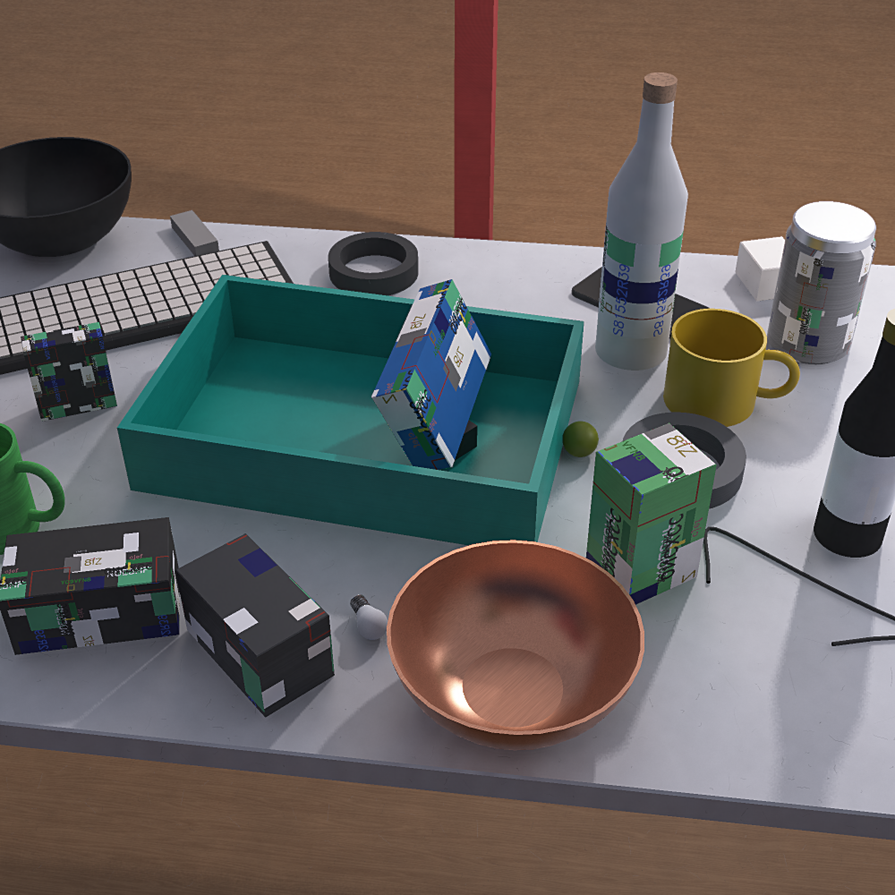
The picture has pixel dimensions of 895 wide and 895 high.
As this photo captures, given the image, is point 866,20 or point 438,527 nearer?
point 438,527

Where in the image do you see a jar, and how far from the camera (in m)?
[822, 282], 1.268 m

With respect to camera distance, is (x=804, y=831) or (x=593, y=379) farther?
(x=804, y=831)

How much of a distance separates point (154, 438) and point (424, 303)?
0.925 ft

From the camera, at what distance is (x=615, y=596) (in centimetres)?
100.2

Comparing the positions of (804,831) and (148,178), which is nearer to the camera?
(804,831)

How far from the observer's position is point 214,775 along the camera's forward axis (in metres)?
1.73

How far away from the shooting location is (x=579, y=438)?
120.0 cm

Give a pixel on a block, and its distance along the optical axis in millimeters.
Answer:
(194,233), 1514 millimeters

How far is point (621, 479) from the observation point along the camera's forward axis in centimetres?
100.9

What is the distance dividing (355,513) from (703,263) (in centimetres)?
58.4

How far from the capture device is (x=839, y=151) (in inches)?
122.80

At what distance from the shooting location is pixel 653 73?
1.18 m

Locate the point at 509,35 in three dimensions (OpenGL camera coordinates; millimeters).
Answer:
(178, 1182, -3674)

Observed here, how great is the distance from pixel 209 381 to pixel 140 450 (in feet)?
0.58

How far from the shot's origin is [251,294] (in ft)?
4.37

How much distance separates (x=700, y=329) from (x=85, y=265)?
0.71 metres

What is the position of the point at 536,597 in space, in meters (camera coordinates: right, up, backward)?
(0.073, -0.122, -1.044)

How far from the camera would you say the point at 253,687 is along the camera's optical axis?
977 mm
